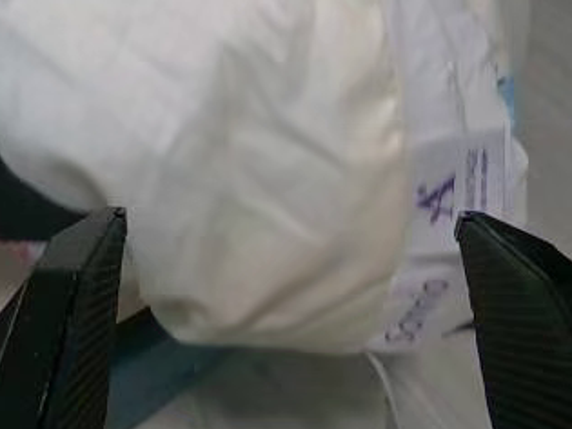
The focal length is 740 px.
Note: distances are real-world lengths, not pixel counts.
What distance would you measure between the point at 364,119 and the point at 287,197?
2.9cm

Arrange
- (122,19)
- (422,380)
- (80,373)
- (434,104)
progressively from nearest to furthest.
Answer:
1. (80,373)
2. (122,19)
3. (434,104)
4. (422,380)

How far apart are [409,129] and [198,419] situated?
0.492 metres

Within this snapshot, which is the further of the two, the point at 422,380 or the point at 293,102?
the point at 422,380

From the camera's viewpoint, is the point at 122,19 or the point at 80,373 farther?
the point at 122,19

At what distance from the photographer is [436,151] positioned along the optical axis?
21.2cm

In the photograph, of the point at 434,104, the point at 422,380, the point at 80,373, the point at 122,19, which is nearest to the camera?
the point at 80,373

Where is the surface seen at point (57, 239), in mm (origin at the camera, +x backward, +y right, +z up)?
(-97, -30, -3)

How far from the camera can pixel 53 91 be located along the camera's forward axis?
0.174 m

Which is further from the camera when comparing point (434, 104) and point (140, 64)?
point (434, 104)

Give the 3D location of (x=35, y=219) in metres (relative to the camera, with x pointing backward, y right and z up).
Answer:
(-0.195, -0.067, -0.001)

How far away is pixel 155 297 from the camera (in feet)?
0.691

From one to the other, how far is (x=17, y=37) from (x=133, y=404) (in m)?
0.456

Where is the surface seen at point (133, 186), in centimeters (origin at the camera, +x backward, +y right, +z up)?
(-18.2, -3.8, 0.7)

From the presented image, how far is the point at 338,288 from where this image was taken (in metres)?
0.216

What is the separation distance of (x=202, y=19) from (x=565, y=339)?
0.120m

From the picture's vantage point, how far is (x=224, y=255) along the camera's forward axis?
0.200 metres

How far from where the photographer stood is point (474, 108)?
8.68 inches

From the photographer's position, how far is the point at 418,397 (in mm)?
672

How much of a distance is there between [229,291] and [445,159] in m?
0.072

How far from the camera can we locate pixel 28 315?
81 mm

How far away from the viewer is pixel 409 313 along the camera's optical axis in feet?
0.774
